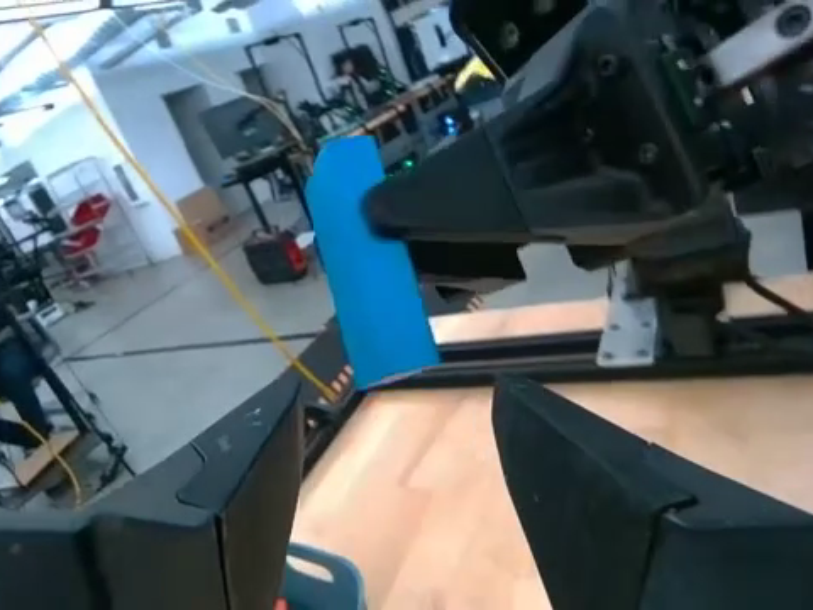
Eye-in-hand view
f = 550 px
the blue block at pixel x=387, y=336 approach depth from fingertips = 3 cm
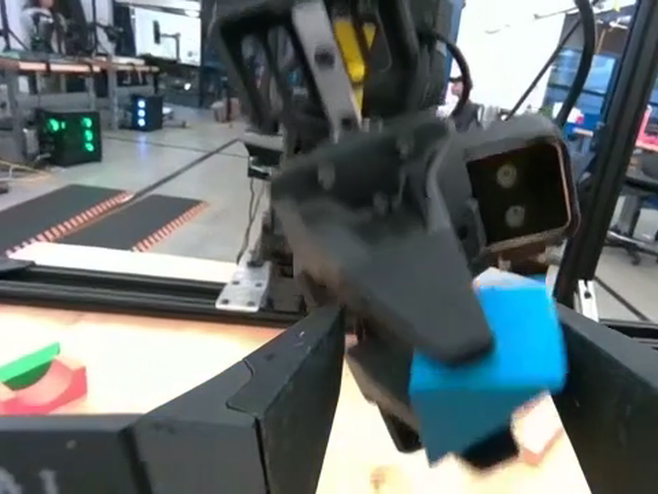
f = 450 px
the red block at pixel x=61, y=386 approach depth from fingertips = 21 cm
